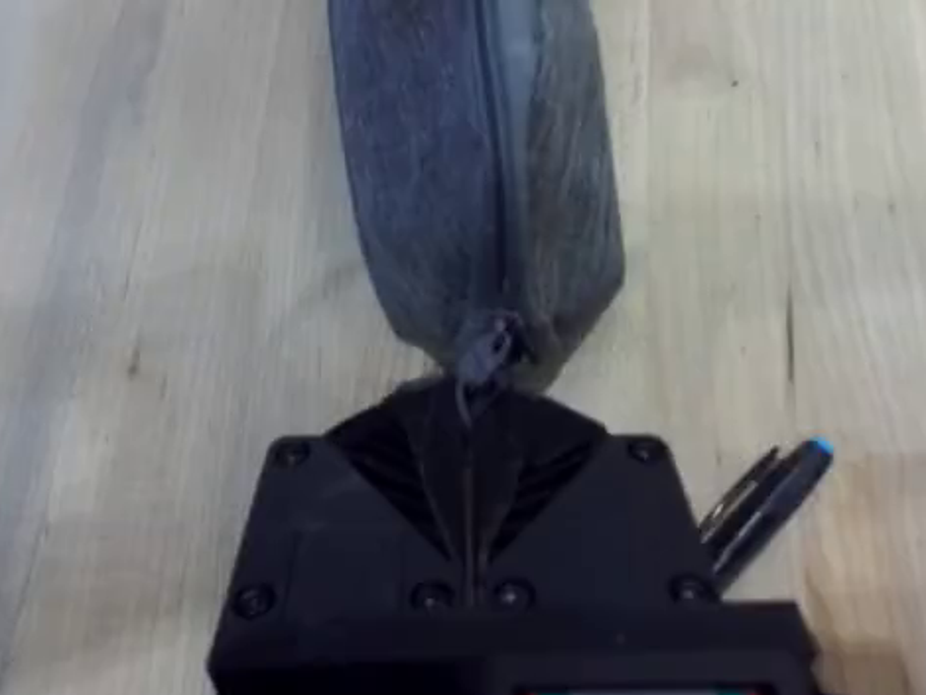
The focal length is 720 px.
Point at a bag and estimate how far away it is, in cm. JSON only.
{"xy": [469, 79], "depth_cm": 17.3}
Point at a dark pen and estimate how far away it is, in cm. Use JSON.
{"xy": [763, 501], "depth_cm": 20.6}
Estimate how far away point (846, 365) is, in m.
0.22
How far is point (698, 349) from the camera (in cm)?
22.7
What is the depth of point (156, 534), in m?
0.22
